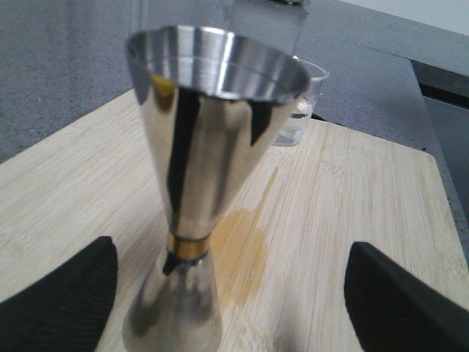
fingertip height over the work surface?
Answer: About 7.4 cm
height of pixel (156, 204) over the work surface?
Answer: About 1.9 cm
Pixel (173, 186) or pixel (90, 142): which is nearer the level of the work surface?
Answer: Pixel (90, 142)
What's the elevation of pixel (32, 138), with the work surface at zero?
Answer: About 0.0 cm
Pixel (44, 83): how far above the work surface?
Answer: About 0.0 cm
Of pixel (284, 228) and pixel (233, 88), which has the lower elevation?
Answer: Pixel (284, 228)
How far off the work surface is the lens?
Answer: About 16.5 cm
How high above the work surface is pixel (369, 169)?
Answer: About 2.0 cm
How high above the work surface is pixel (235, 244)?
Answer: About 1.9 cm
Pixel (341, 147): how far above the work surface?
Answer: About 2.0 cm
